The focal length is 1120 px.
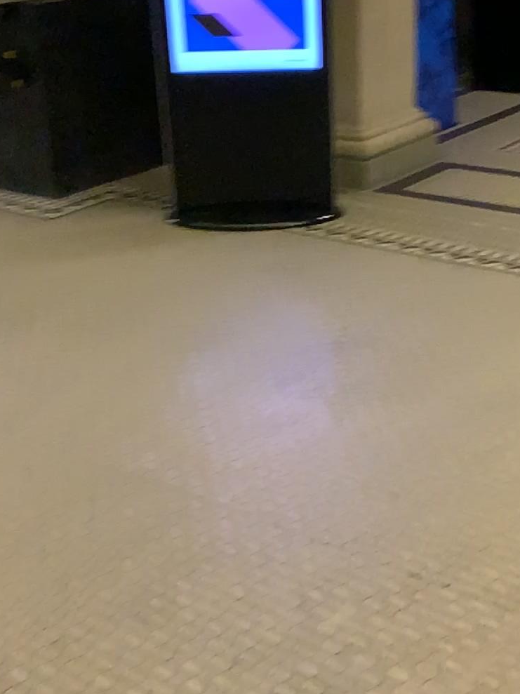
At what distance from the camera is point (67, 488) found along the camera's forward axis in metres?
2.93

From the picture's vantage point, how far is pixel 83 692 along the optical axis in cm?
220

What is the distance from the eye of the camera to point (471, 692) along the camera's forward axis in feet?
6.94

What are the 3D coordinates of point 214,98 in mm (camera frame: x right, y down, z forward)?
(-195, -1065, 4779)

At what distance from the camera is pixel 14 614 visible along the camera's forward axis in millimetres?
2439

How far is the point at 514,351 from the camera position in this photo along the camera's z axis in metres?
3.55

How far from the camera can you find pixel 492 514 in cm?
269

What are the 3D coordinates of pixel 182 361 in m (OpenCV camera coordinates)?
(-0.25, 0.05, 3.63)

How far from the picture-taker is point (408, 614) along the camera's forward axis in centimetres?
235

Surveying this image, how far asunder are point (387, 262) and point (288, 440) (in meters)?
1.53

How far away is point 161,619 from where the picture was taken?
2391 mm

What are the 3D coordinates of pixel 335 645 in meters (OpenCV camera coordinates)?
(0.15, 0.60, 2.27)

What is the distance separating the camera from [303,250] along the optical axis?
459cm
